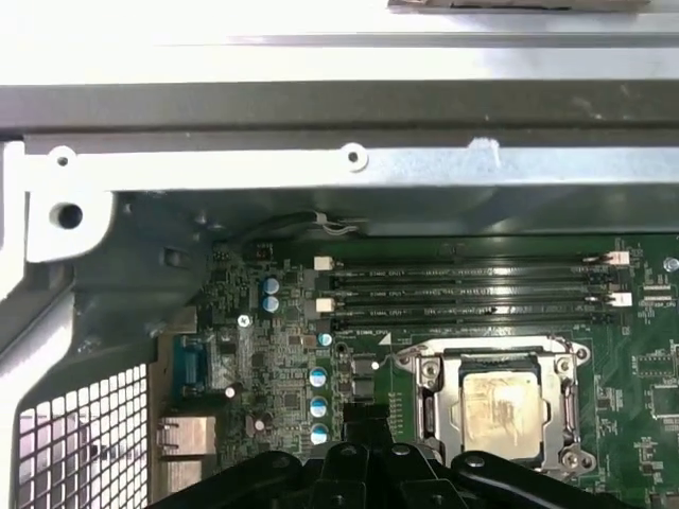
- Give the 3D distance separating the cpu @ column 499, row 407 and the perforated grille @ column 86, row 435. Measure in inches.
- ~7.1 inches.
- Could you estimate how far the case wall @ column 319, row 171 is from the camera (inches)?
- ~2.9 inches.
- Distance from the case wall @ column 319, row 171 to the spot at pixel column 552, row 380 (inches)?
- ~7.7 inches.
- Ranking the cpu @ column 499, row 407 and the perforated grille @ column 86, row 435 by distance from the camera, which comes out farther?
- The cpu.
- how far away is the spot at pixel column 173, row 209 from the camera in this shot
Measure in inches.
- ~5.0 inches.
- Depth reading at the spot at pixel column 77, row 457 (inches)?
- ~5.1 inches.
- What distance separates the spot at pixel column 146, row 207 from the camera (inches)?
- ~4.4 inches.
